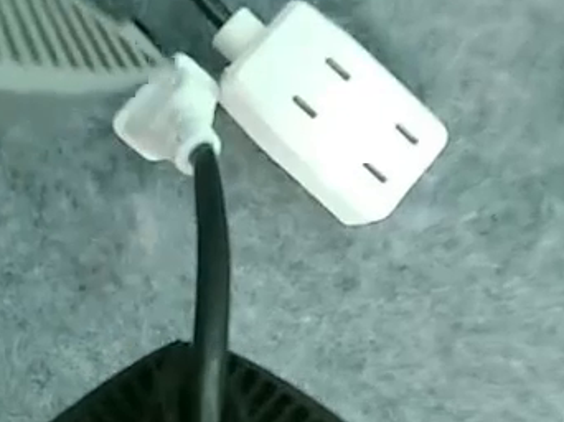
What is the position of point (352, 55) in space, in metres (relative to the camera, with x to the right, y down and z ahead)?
(0.016, -0.035, 0.167)

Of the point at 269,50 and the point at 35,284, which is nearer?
the point at 269,50

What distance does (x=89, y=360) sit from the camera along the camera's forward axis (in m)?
0.188

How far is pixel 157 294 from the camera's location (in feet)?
0.616

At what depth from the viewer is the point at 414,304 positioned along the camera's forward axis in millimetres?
193

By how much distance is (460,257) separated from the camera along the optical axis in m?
0.193

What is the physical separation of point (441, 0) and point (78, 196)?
0.102 m

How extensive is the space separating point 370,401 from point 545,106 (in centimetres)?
8.8

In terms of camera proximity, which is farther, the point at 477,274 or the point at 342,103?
the point at 477,274

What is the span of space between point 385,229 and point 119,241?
0.221 ft

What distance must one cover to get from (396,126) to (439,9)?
37mm

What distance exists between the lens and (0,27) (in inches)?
3.06

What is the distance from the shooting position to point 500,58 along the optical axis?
0.188 meters

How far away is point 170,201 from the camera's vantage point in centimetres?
18.5

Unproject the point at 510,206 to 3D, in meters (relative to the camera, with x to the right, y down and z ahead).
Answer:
(0.058, -0.001, 0.192)

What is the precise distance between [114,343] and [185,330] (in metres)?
0.018

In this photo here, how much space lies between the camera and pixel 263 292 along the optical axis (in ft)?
0.623

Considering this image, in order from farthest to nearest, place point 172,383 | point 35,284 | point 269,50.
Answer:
point 35,284, point 269,50, point 172,383

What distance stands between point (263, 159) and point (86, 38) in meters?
0.096

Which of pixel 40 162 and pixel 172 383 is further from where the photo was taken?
pixel 40 162

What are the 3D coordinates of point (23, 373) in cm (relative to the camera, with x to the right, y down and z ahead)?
(-6.5, 4.1, 18.7)

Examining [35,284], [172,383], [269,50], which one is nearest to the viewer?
[172,383]

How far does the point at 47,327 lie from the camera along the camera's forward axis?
186mm
